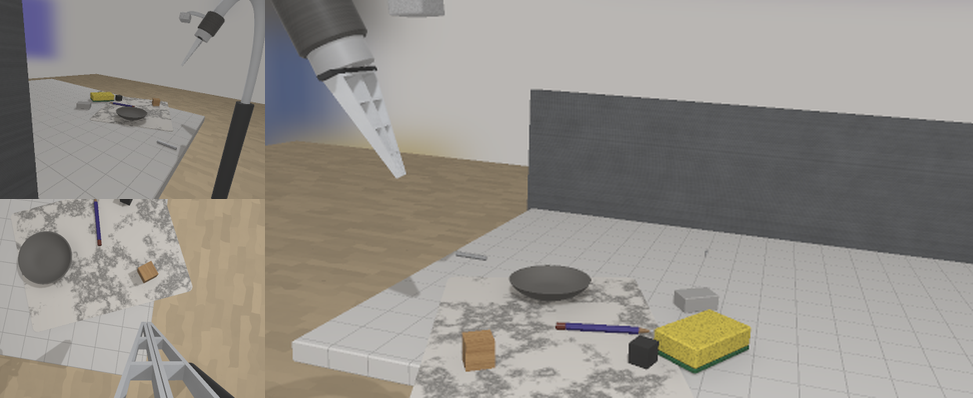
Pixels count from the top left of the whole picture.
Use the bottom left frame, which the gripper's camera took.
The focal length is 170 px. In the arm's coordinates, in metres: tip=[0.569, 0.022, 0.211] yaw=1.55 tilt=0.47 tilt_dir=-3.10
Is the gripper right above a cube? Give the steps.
Cube: pixel (147, 272)
Where the gripper would land: (137, 317)
Error right in the image ≈ 0.021 m
Error up in the image ≈ 0.094 m
Image right, in the arm's axes = (cos(yaw), sin(yaw)) = (cos(1.55), sin(1.55)) = (0.021, 1.000)
Image up, in the arm's axes = (-sin(yaw), cos(yaw)) = (-1.000, 0.021)
Move = error right · image right + error up · image up = 0.021 · (0.021, 1.000) + 0.094 · (-1.000, 0.021) = (-0.094, 0.023) m
Goal = tip + move = (0.569, 0.022) + (-0.094, 0.023) = (0.475, 0.045) m
Length of the move = √((-0.094)² + 0.023²) = 0.097 m
Lined up (within 0.02 m)? 0.097 ≥ 0.02, so no
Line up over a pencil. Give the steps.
Pencil: pixel (97, 222)
Where the gripper would land: (137, 317)
Error right in the image ≈ -0.091 m
Error up in the image ≈ 0.218 m
Image right, in the arm's axes = (cos(yaw), sin(yaw)) = (cos(1.55), sin(1.55)) = (0.021, 1.000)
Image up, in the arm's axes = (-sin(yaw), cos(yaw)) = (-1.000, 0.021)
Move = error right · image right + error up · image up = -0.091 · (0.021, 1.000) + 0.218 · (-1.000, 0.021) = (-0.220, -0.086) m
Goal = tip + move = (0.569, 0.022) + (-0.220, -0.086) = (0.349, -0.064) m
Length of the move = √((-0.220)² + (-0.086)²) = 0.236 m
Lined up before the move (within 0.02 m)? 0.236 ≥ 0.02, so no
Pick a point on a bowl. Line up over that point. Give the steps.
Bowl: pixel (45, 257)
Where the gripper would land: (137, 317)
Error right in the image ≈ -0.213 m
Error up in the image ≈ 0.136 m
Image right, in the arm's axes = (cos(yaw), sin(yaw)) = (cos(1.55), sin(1.55)) = (0.021, 1.000)
Image up, in the arm's axes = (-sin(yaw), cos(yaw)) = (-1.000, 0.021)
Move = error right · image right + error up · image up = -0.213 · (0.021, 1.000) + 0.136 · (-1.000, 0.021) = (-0.140, -0.210) m
Goal = tip + move = (0.569, 0.022) + (-0.140, -0.210) = (0.429, -0.188) m
Length of the move = √((-0.140)² + (-0.210)²) = 0.252 m
Lined up before the move (within 0.02 m)? 0.252 ≥ 0.02, so no
